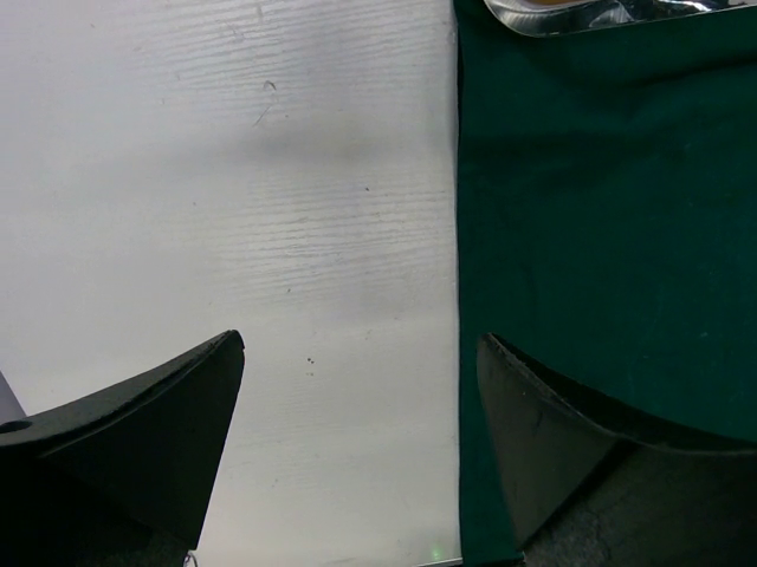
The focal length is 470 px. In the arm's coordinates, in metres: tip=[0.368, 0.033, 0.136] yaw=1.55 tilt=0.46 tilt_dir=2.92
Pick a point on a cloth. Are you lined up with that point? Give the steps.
Cloth: pixel (608, 156)
Where the gripper would land: (349, 227)
Offset right in the picture: about 0.139 m
Offset up in the picture: about 0.040 m
Picture right, in the arm's axes = (cos(yaw), sin(yaw)) = (cos(1.55), sin(1.55)) = (0.021, 1.000)
Picture up, in the arm's axes = (-sin(yaw), cos(yaw)) = (-1.000, 0.021)
Move = offset right * picture right + offset up * picture up = 0.139 * (0.021, 1.000) + 0.040 * (-1.000, 0.021) = (-0.037, 0.140) m
New position = tip + move = (0.368, 0.033) + (-0.037, 0.140) = (0.331, 0.173) m
Distance to move = sqrt((-0.037)^2 + 0.140^2) = 0.145 m
Lined up (within 0.02 m)? 0.145 >= 0.02, so no
